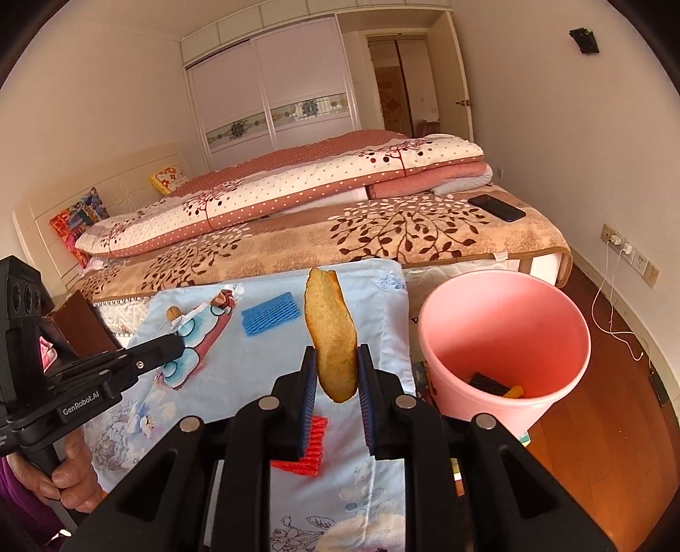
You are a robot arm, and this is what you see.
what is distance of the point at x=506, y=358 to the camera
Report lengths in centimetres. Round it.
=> 36
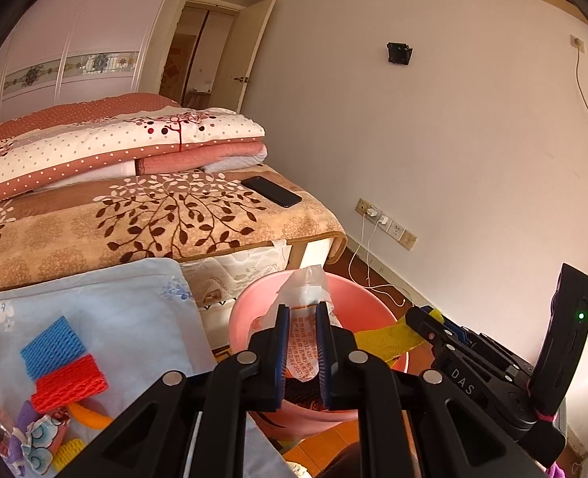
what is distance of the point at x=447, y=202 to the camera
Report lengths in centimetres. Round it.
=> 102
